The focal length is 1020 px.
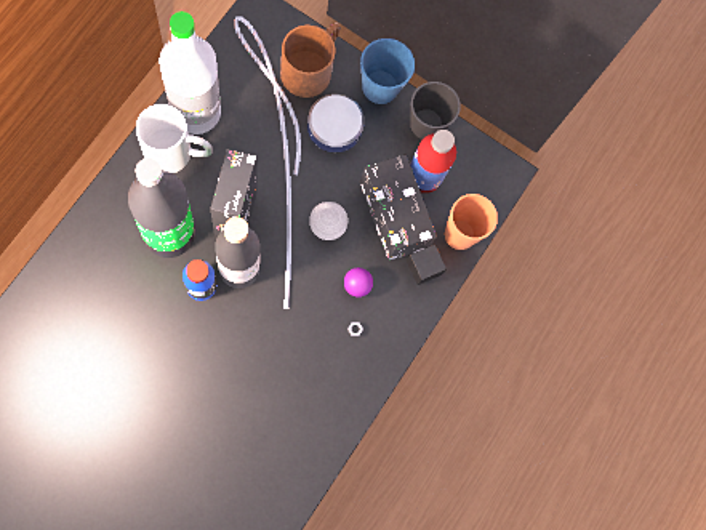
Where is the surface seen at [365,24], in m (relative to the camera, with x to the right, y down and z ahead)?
(0.028, -0.523, 2.197)

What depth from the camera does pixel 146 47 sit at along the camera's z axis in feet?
6.881

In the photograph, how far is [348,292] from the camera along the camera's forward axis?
1.484m

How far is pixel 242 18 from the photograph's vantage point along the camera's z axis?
1.578m

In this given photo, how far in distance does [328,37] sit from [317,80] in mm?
66

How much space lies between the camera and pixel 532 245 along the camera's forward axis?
2194 millimetres

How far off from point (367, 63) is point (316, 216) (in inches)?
10.07

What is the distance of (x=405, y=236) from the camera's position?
1.452 meters

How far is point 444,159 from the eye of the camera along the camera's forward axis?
142.2cm

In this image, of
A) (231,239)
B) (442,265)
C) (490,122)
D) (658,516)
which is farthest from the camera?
(490,122)

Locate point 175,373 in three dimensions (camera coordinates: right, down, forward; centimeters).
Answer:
(-25.4, 15.5, 145.6)

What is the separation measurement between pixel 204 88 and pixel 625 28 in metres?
0.721

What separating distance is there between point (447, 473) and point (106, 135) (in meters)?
1.005

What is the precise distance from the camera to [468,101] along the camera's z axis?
2222 mm

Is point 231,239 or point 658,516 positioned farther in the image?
point 658,516

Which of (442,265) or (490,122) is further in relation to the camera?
(490,122)

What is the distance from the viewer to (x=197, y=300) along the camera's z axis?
1481 mm
